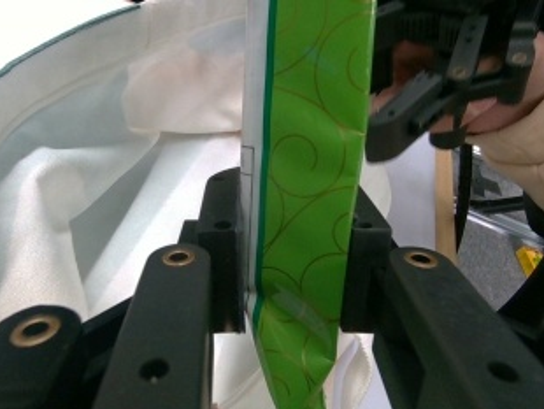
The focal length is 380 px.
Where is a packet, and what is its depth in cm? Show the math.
Pixel: (309, 202)
Edge pixels: (242, 206), (351, 210)
Apparent size = √((351 - 242)² + (210 - 206)²) = 109 px
Actual size ≈ 2.3 cm
Depth = focal length × actual size / apparent size = 380 × 2.3 / 109 = 8.0 cm
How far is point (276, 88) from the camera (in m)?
0.072
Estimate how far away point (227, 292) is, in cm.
8.5
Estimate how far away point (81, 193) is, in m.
0.214
